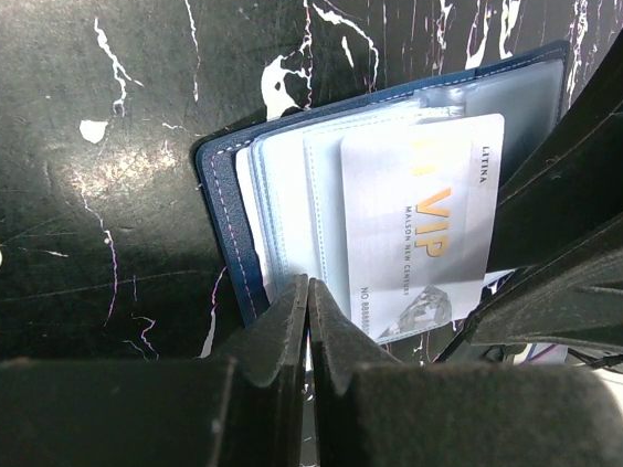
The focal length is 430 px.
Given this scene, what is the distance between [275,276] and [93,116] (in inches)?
2.83

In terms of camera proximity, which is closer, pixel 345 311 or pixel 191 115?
pixel 191 115

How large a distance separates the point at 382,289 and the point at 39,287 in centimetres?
10.5

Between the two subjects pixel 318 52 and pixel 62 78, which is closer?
pixel 62 78

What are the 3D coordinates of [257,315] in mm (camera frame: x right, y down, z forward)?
(-18, 28, 147)

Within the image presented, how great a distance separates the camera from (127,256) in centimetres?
11.2

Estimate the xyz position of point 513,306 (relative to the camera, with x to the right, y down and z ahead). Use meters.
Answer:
(0.063, 0.023, 0.134)

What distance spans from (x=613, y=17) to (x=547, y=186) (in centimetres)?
34.6

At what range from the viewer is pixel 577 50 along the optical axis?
13.15 inches

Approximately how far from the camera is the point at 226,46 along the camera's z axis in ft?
0.38

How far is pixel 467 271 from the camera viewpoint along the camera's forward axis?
0.16 m

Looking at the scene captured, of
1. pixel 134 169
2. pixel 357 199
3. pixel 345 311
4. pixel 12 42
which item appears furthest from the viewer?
pixel 345 311

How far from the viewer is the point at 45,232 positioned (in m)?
0.10

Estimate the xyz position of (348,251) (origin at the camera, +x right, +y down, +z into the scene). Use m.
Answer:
(0.012, 0.006, 0.144)

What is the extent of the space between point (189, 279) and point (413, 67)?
12.7 cm

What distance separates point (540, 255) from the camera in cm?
17.1

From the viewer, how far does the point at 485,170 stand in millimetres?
141

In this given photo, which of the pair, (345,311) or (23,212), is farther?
(345,311)

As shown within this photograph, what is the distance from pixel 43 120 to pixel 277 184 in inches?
2.39

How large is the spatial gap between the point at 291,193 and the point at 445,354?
8.92 inches

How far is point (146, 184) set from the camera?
110 millimetres

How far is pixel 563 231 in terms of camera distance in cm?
16.7

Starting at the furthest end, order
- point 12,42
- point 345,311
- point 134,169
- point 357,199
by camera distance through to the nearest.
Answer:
point 345,311 > point 357,199 > point 134,169 > point 12,42
